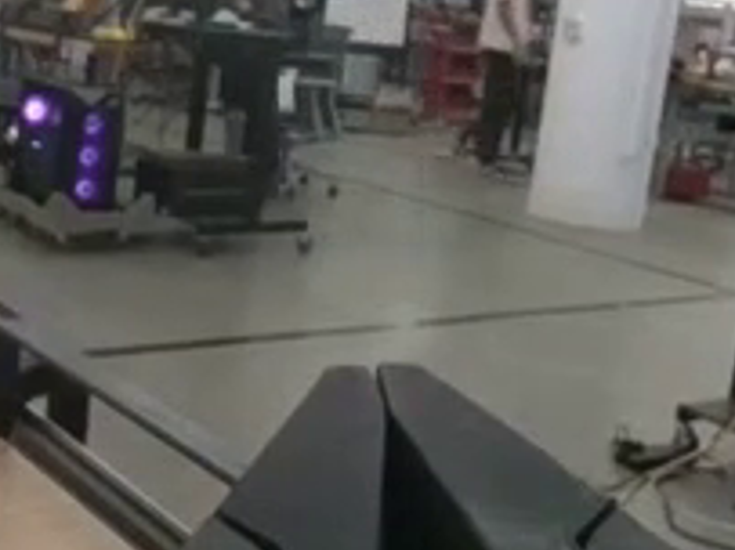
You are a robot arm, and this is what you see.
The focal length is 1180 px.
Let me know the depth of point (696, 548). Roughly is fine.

~265 cm

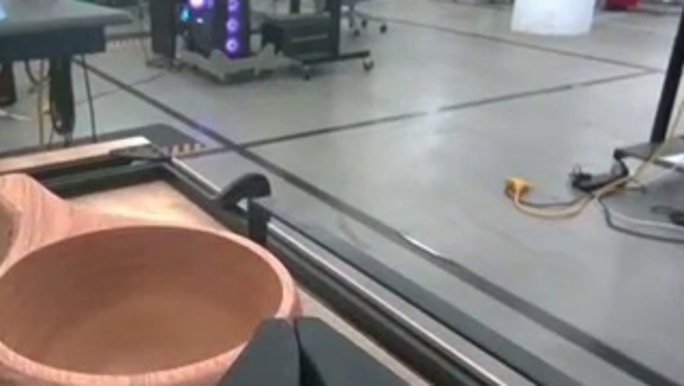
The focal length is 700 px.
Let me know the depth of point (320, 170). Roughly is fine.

~308 cm

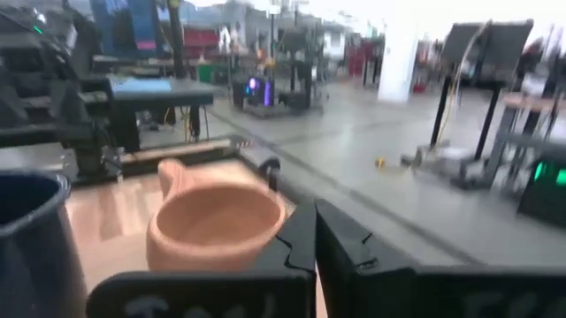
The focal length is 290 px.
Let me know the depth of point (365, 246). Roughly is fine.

~7 cm

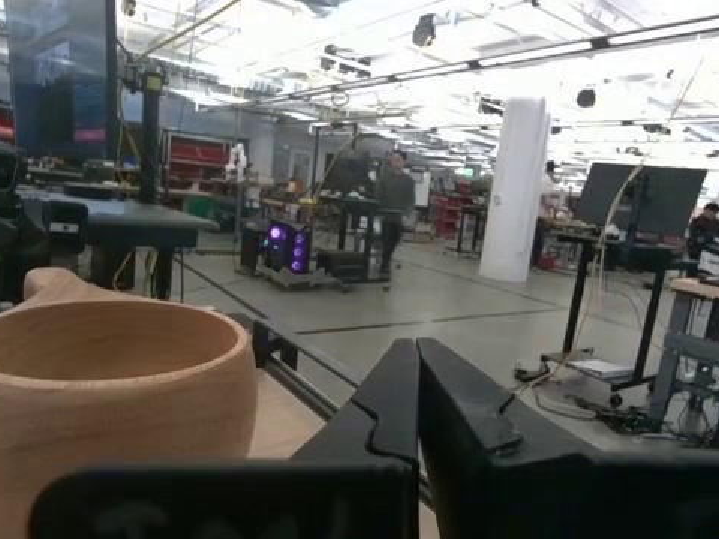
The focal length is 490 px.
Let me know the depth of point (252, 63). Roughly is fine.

~511 cm

